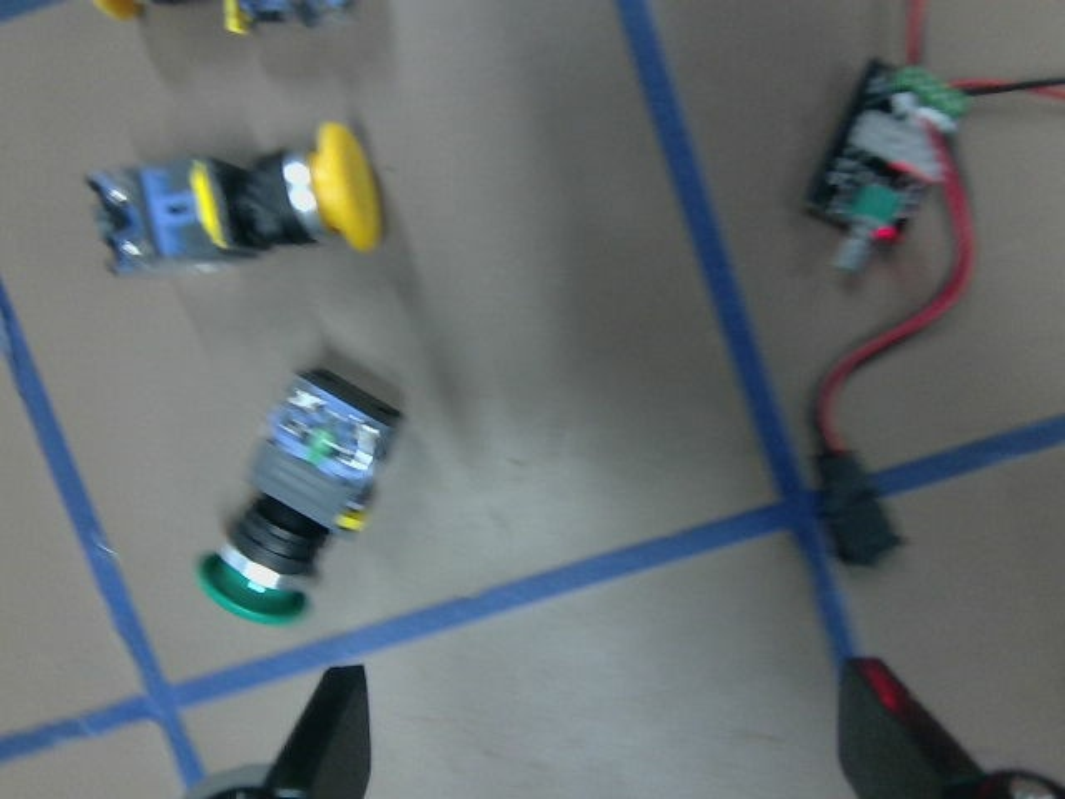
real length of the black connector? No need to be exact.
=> It's about 43 mm long.
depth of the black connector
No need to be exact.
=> 270 mm, roughly.
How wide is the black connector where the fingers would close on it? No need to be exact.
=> 20 mm or so.
